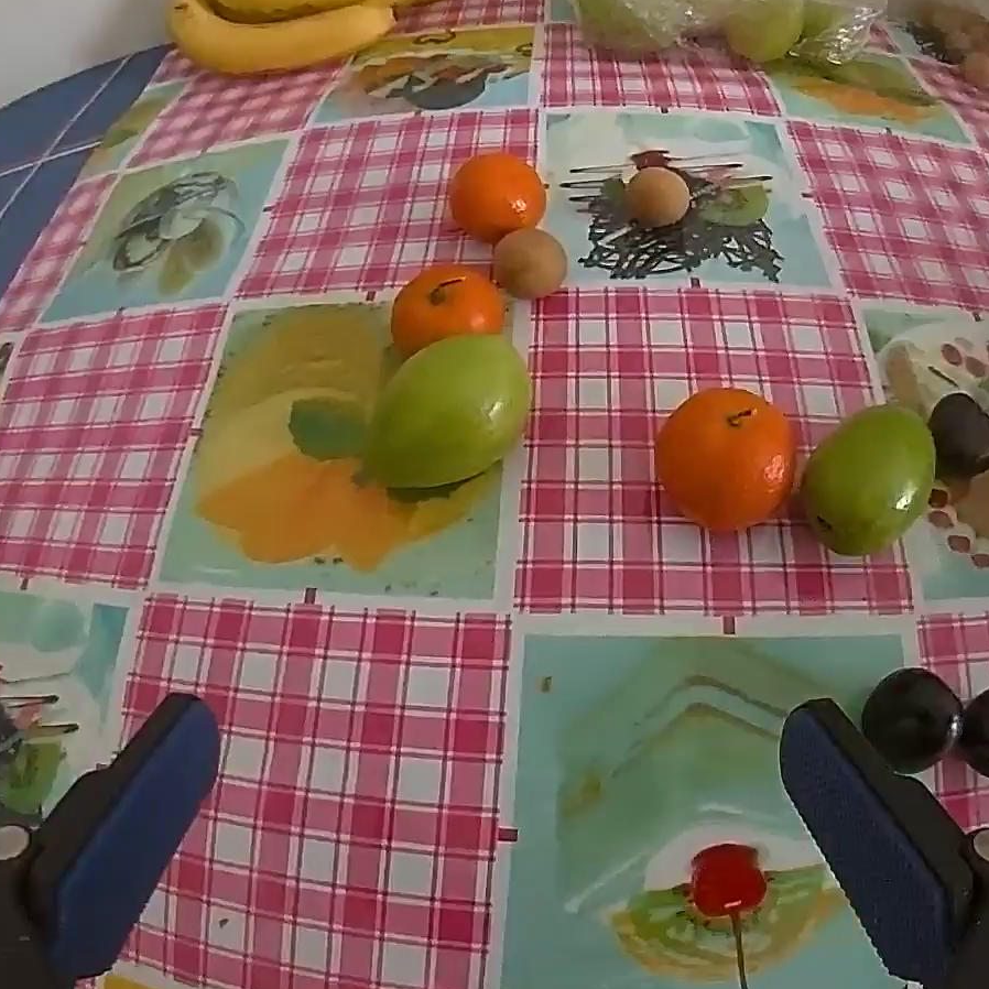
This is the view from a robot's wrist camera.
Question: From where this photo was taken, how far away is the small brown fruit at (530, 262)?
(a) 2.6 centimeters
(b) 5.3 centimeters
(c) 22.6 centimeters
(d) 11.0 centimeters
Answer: c

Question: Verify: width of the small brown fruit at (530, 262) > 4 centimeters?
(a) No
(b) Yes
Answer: a

